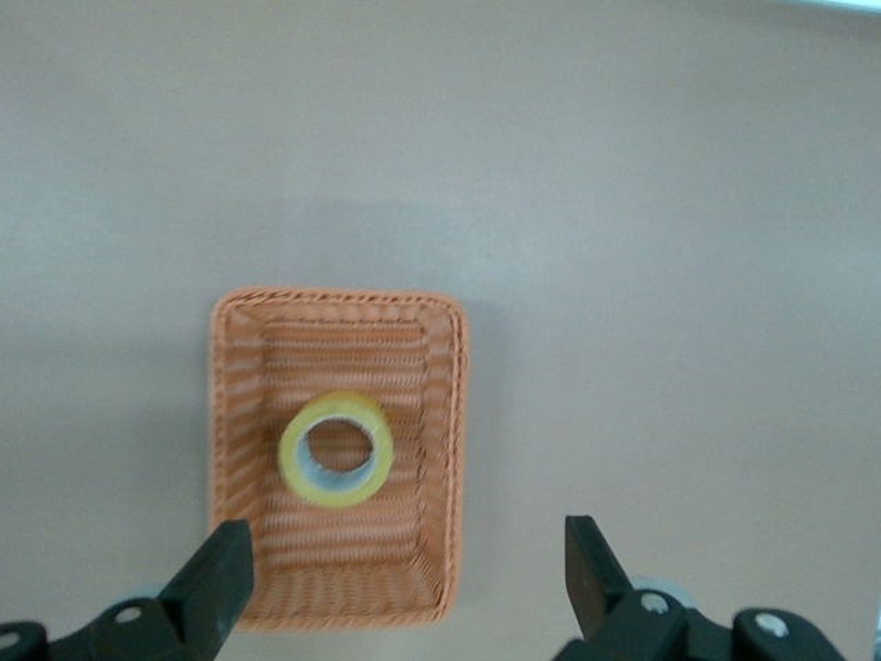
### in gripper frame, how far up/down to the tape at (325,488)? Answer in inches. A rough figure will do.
6 inches down

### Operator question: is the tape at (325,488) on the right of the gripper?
nope

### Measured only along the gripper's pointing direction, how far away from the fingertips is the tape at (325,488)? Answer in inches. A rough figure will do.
14 inches

